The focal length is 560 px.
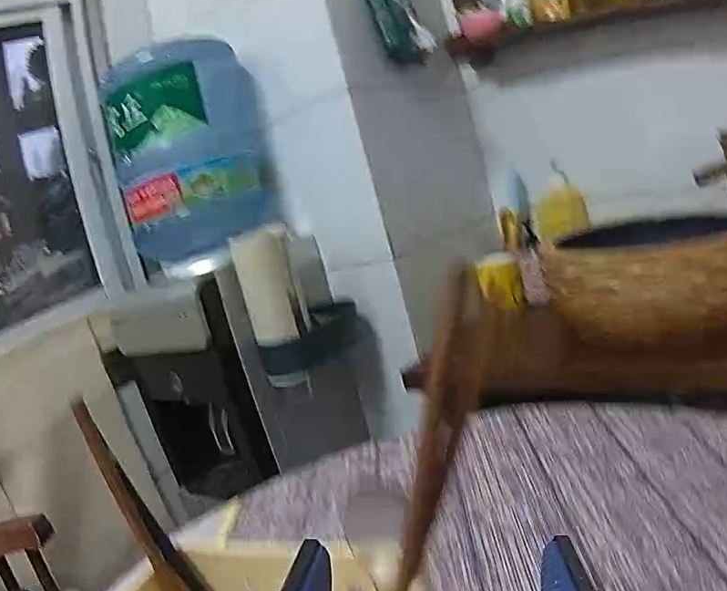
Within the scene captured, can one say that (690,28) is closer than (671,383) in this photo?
No

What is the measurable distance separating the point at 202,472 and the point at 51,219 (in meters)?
0.618

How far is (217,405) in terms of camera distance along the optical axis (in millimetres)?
897

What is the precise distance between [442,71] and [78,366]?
0.930 meters

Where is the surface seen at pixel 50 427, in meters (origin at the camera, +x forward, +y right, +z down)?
(0.911, -0.592, 0.213)

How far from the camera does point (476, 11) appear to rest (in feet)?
3.392

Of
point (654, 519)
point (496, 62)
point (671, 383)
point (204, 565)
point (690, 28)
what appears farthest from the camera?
point (496, 62)

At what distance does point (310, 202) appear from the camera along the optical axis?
3.322 feet

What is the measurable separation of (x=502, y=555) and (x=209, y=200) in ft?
2.381

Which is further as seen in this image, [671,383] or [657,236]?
[657,236]

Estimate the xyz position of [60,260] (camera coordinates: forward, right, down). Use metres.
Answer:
(1.039, -0.624, -0.099)

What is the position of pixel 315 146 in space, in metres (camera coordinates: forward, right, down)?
(0.969, -0.088, -0.265)

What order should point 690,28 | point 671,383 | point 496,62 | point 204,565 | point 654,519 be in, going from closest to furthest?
point 204,565, point 654,519, point 671,383, point 690,28, point 496,62

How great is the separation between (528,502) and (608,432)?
13.7cm

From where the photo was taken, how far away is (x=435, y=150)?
1073mm

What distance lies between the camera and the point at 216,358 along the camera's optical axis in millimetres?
847

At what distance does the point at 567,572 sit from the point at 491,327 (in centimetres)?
93.6

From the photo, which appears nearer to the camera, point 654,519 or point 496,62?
point 654,519

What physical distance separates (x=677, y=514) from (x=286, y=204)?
0.858 metres

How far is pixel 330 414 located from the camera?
1008 millimetres

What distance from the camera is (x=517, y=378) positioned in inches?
30.38

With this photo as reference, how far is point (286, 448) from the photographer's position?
922 millimetres

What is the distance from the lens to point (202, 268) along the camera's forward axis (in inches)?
34.87
